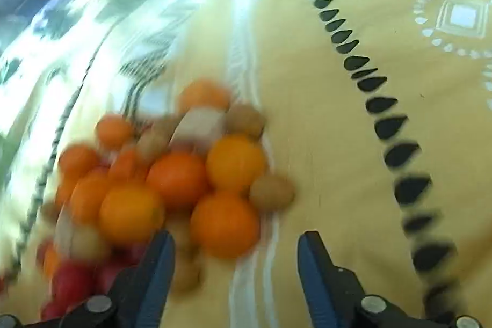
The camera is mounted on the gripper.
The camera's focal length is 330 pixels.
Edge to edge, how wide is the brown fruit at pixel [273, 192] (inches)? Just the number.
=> 0.9
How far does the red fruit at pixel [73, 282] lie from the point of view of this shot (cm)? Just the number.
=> 17.1
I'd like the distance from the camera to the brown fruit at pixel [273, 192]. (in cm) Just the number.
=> 16.5
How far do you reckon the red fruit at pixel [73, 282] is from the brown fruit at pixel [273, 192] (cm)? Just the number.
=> 12.7
